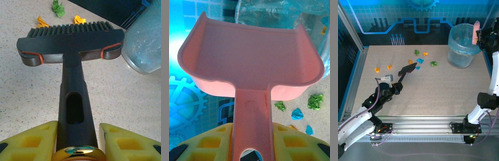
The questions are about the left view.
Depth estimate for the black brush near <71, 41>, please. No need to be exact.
Around 0.15 m.

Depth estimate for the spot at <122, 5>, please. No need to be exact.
Around 0.61 m.

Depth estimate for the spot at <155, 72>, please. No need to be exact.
Around 0.69 m.

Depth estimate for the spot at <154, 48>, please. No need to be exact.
Around 0.49 m.

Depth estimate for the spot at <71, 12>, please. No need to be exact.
Around 0.52 m.

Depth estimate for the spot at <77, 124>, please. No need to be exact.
Around 0.08 m.

